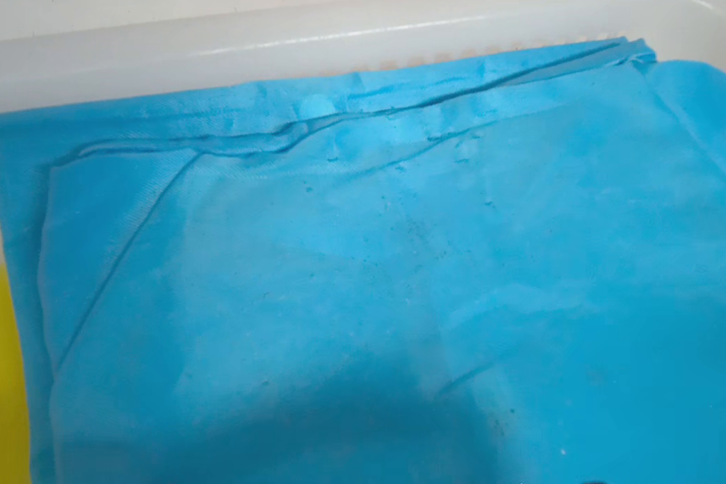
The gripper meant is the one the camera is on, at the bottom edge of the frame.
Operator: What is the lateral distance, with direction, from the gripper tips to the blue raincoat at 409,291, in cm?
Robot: 2.1 centimeters to the right
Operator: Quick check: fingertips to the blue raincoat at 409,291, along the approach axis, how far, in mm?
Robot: 53 millimeters
